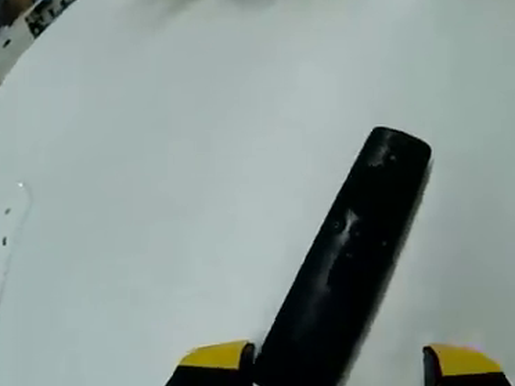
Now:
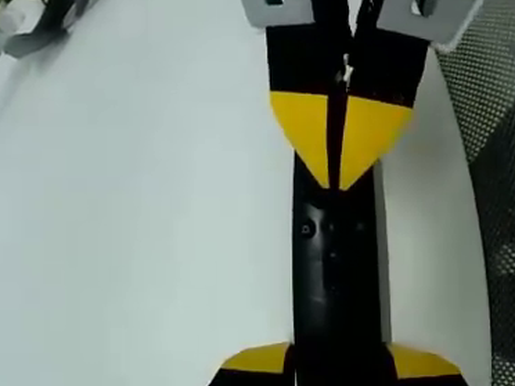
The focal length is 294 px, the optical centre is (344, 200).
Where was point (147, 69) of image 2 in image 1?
[479, 96]
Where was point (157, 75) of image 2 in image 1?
[496, 112]
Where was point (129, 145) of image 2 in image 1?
[486, 176]
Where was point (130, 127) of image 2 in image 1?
[482, 155]
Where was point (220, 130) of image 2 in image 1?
out of view
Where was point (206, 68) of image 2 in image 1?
out of view
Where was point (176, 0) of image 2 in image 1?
[472, 31]
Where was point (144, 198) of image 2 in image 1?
out of view
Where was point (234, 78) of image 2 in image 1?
out of view
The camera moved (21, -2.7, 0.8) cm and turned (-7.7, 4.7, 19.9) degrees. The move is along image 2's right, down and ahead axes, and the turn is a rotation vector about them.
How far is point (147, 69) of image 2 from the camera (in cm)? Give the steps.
In image 1: (479, 96)
Lens distortion: too large to triangulate
Depth ≈ 18.2 cm
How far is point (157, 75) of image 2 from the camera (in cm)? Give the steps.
In image 1: (496, 112)
Lens distortion: too large to triangulate
Depth ≈ 17.9 cm
